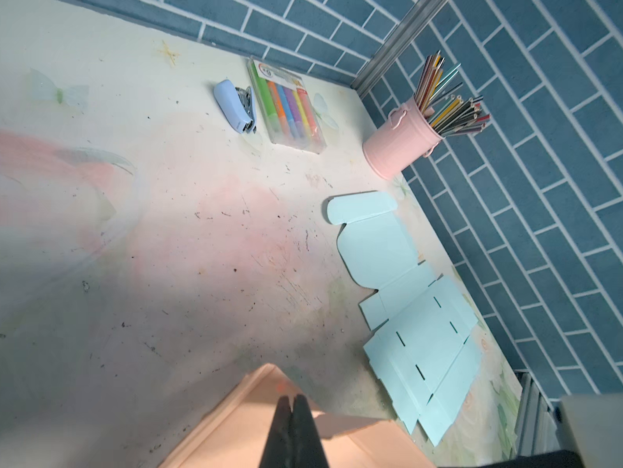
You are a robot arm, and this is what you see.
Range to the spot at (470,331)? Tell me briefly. I'd estimate 0.519 m.
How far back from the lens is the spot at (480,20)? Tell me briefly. 0.567 m from the camera.
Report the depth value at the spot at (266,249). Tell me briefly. It's roughly 0.294 m from the lens.
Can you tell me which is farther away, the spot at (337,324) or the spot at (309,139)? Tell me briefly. I think the spot at (309,139).
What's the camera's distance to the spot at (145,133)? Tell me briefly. Somewhere near 0.262 m.
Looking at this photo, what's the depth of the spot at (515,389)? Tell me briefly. About 0.533 m from the camera.
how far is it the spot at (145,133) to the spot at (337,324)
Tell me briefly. ~0.285 m
